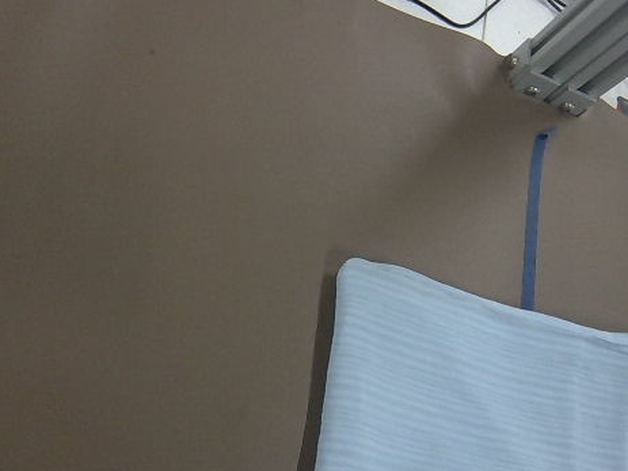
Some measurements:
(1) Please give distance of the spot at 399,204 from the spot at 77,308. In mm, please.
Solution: 207 millimeters
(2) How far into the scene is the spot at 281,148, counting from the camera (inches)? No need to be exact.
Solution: 16 inches
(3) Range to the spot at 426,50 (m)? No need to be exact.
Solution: 0.47 meters
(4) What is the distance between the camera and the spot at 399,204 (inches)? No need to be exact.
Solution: 16 inches
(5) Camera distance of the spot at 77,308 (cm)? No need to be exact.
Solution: 31 centimeters
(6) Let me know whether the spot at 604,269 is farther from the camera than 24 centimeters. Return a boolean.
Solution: true
